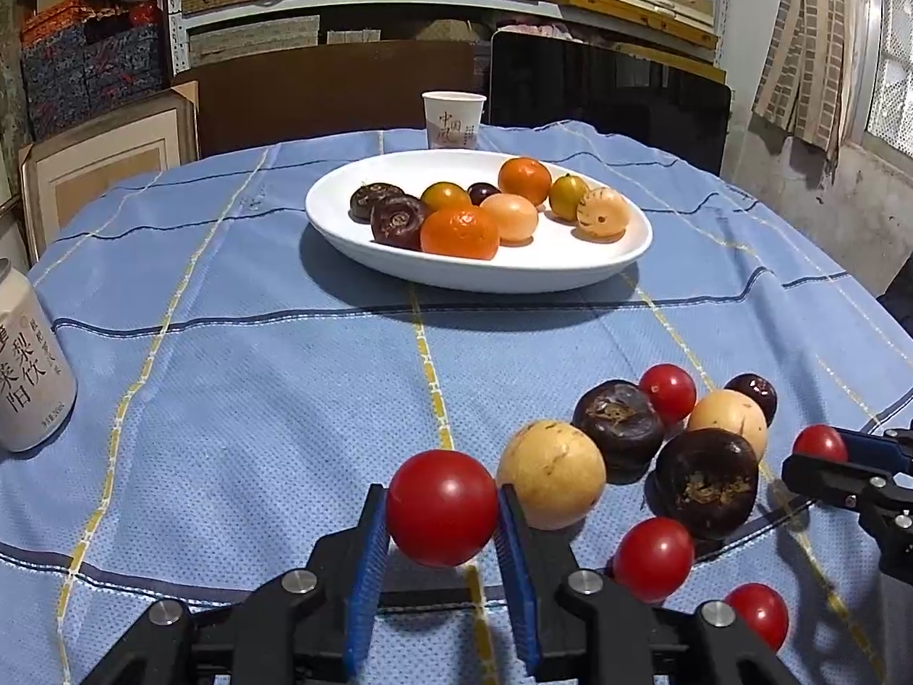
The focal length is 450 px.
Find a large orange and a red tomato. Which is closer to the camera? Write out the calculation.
Large orange: pixel (464, 233), depth ≈ 23.6 cm
Red tomato: pixel (440, 498), depth ≈ 10.5 cm
Compare the depths: 10.5 < 23.6
Answer: red tomato
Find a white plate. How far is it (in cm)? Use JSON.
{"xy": [556, 250], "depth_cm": 30.1}
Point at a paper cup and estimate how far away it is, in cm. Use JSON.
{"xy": [452, 112], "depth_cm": 41.7}
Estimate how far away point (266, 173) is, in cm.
45.0
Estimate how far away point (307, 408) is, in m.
0.195
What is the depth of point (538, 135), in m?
0.599
